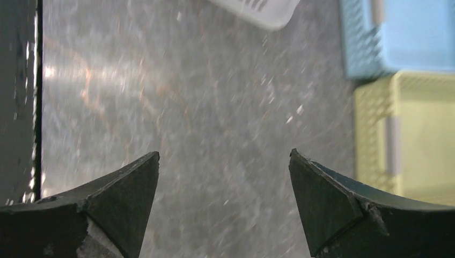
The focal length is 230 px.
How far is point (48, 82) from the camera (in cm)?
27.3
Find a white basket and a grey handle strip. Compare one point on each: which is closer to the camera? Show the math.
White basket: at (266, 13), depth ≈ 35.9 cm
Grey handle strip: at (394, 158), depth ≈ 31.3 cm
Compare the depths: 31.3 < 35.9
Answer: grey handle strip
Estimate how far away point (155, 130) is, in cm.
30.6
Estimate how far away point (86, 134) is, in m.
0.28
